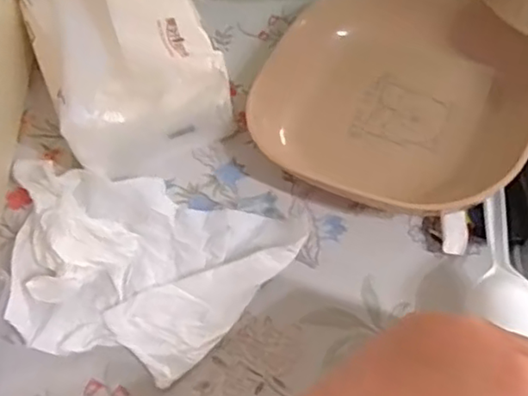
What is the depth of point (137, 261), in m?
0.307
